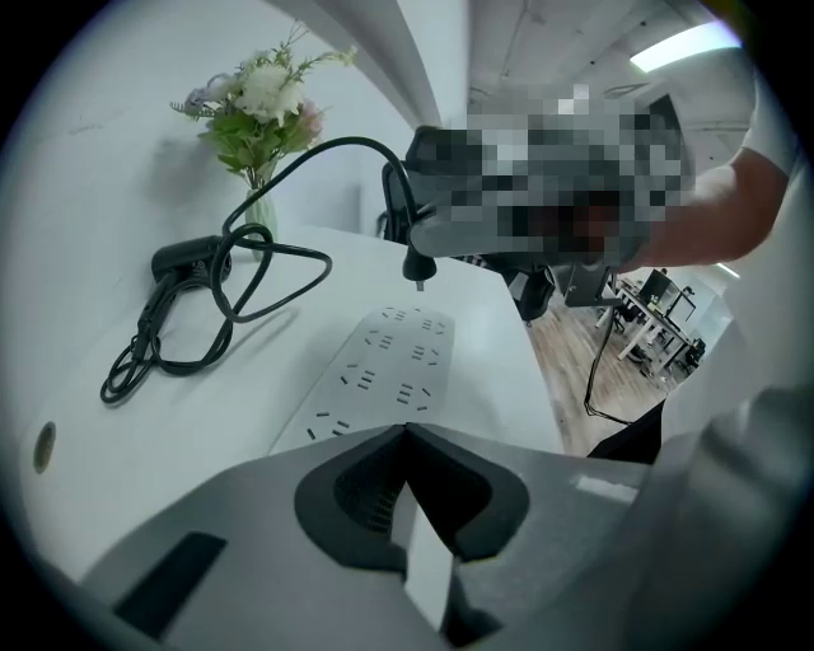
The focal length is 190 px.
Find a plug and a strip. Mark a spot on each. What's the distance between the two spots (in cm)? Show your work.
Plug: at (416, 261), depth ≈ 13.0 cm
Strip: at (380, 368), depth ≈ 14.4 cm
Offset in the image plane ≈ 8.2 cm
Depth offset = 14.4 - 13.0 = 1.4 cm
Total distance = √(offset in the image plane² + depth offset²) = √(8.2² + 1.4²) = 8.3 cm
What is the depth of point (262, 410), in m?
0.124
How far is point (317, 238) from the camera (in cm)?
43.1
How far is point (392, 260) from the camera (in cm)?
39.4
